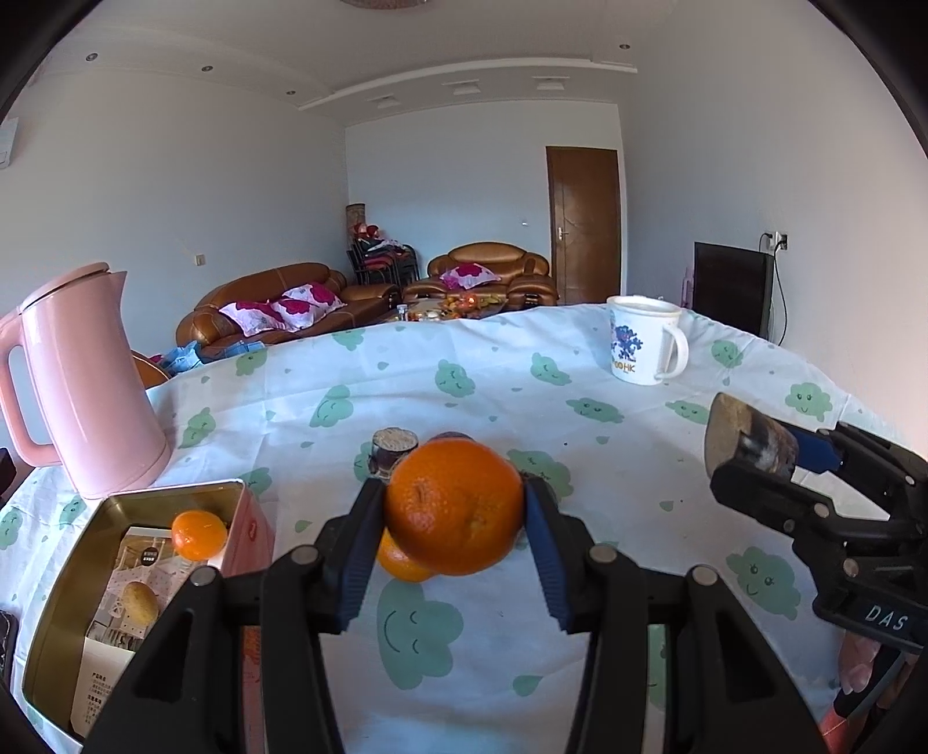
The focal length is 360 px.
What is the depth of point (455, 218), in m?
3.961
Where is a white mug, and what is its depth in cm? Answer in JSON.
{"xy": [645, 333], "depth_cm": 36.2}
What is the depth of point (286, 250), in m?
3.125
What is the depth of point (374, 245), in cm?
391.0
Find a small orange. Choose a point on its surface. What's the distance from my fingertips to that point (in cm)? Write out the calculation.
Where the fingertips would meet: pixel (453, 489), depth ≈ 13.1 cm
Small orange: pixel (452, 503), depth ≈ 10.0 cm
Forward = object depth − fingertip depth = 10.0 − 13.1 = -3.1 cm
Right of the fingertips ≈ 0.0 cm
Down from the fingertips ≈ -0.4 cm
Total distance = √(forward² + right² + down²) = √((-3.1)² + 0.0² + (-0.4)²) = 3.1 cm
